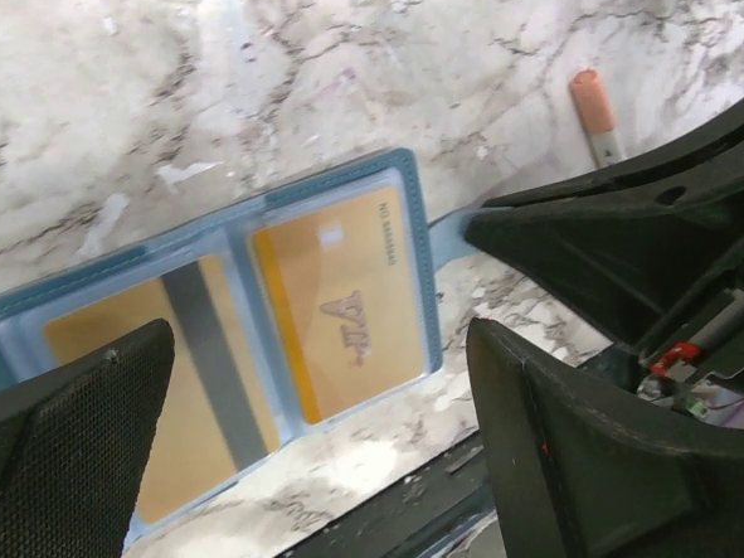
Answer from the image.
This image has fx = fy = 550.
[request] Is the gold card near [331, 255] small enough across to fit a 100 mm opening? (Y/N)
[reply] Y
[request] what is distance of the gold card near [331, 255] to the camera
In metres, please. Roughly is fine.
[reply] Somewhere near 0.19 m.
